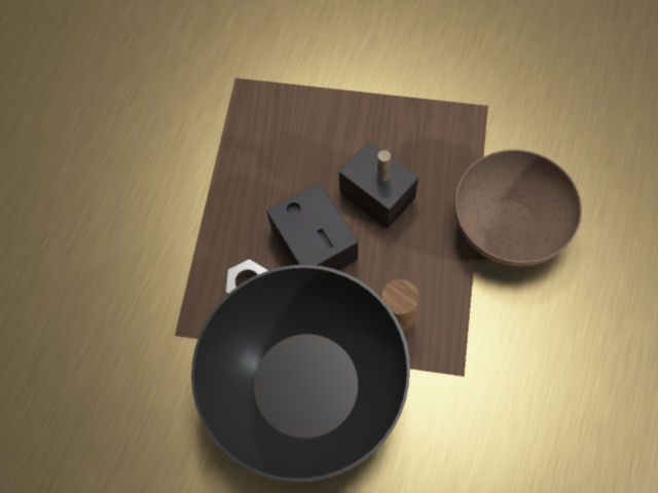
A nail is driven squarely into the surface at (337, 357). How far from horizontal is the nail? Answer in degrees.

90

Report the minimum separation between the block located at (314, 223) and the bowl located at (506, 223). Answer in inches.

4

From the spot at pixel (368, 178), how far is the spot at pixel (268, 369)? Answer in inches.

8

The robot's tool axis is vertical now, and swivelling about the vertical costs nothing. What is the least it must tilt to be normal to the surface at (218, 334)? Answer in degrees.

70

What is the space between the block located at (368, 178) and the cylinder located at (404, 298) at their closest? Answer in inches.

3

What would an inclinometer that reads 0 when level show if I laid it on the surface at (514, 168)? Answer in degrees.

57

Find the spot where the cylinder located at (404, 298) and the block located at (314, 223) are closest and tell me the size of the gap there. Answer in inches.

2

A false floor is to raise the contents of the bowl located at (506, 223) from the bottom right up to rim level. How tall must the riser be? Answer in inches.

2

